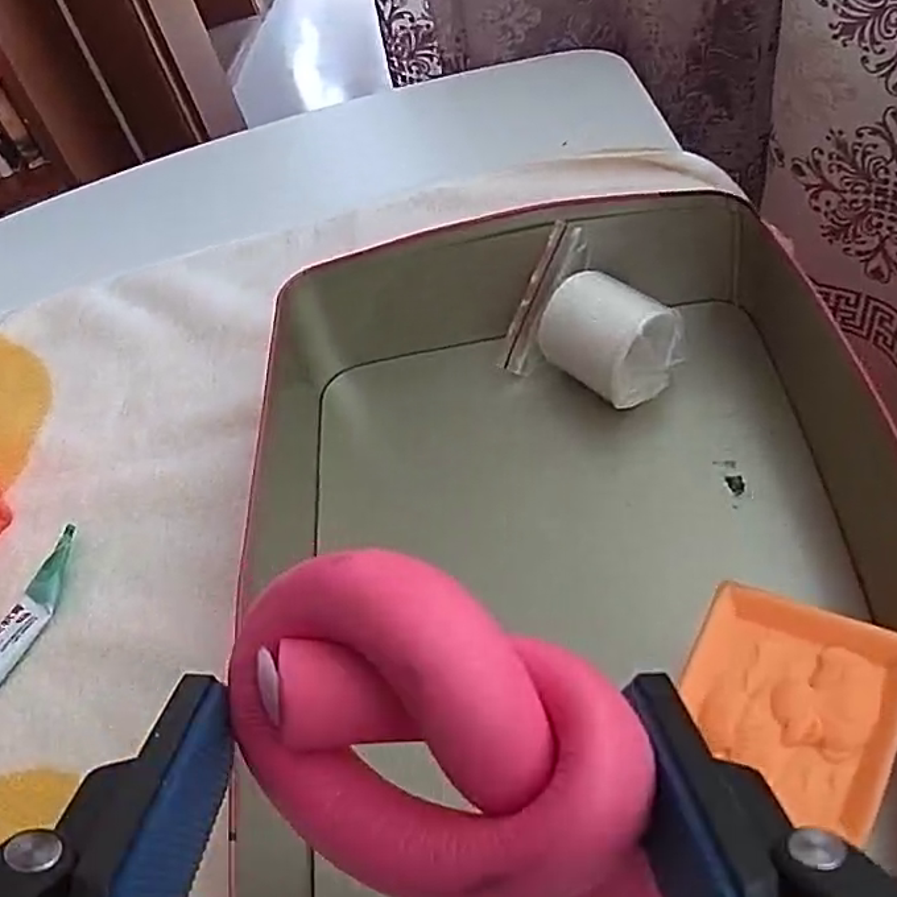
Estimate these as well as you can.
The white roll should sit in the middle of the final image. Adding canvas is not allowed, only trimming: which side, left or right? left
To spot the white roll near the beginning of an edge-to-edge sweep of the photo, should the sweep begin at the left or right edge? right
